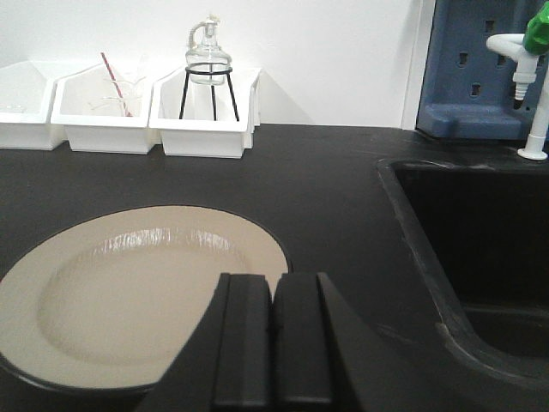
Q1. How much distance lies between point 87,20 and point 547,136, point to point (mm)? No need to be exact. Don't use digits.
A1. Eight hundred sixty-eight millimetres

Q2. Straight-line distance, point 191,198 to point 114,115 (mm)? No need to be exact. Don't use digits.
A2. Three hundred forty millimetres

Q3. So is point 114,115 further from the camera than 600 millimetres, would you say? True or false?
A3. True

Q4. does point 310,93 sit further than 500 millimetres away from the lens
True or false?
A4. True

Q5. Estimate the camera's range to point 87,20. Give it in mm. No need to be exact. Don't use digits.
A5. Eight hundred thirty-three millimetres

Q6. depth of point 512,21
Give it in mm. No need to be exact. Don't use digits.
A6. Seven hundred sixty-one millimetres

